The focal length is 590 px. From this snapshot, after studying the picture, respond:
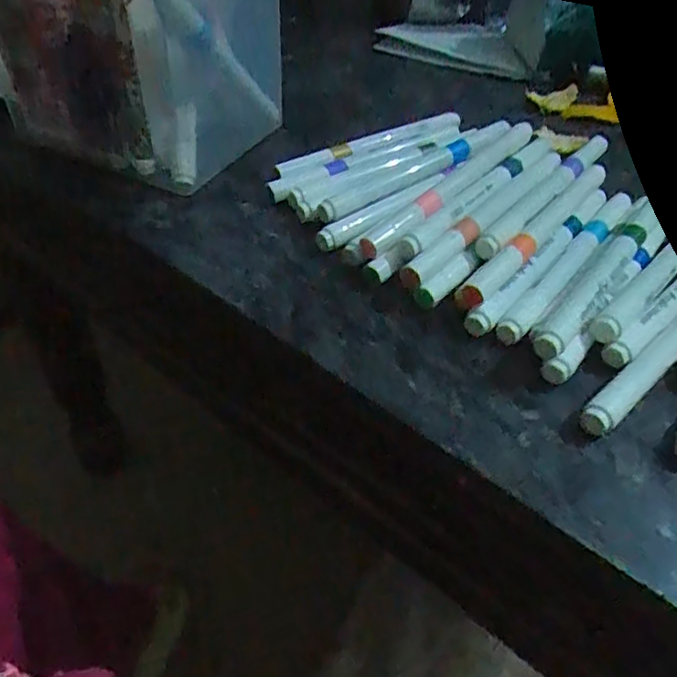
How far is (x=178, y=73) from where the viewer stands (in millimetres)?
296

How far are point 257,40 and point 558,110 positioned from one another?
220 mm

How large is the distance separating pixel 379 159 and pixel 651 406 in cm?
19.6

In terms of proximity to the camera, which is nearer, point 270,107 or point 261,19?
point 261,19

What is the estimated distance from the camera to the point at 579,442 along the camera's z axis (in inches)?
8.57

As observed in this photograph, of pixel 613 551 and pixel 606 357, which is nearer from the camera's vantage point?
pixel 613 551

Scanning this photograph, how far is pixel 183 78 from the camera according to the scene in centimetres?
30.0

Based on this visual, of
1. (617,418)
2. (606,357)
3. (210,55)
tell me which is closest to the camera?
(617,418)

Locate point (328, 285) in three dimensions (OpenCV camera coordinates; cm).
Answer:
(-0.4, -2.5, 27.4)

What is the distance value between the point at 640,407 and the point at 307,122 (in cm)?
28.0

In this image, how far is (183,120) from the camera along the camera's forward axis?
0.309 meters

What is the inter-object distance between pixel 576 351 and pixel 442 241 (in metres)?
0.078

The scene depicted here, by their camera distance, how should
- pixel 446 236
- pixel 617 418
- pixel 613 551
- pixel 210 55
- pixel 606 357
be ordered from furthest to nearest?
pixel 210 55, pixel 446 236, pixel 606 357, pixel 617 418, pixel 613 551

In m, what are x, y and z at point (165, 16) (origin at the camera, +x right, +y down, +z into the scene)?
(-0.077, -0.143, 0.262)

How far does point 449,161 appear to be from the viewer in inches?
12.96

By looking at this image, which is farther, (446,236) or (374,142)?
(374,142)

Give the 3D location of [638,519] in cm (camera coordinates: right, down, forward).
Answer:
(10.0, 6.1, 19.7)

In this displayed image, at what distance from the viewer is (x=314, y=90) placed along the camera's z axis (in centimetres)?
40.6

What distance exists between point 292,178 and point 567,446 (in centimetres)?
19.5

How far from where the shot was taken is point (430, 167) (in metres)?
0.327

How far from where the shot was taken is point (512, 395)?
9.14 inches

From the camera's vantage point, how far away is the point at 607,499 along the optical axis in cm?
20.1

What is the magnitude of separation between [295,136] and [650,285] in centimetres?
23.7
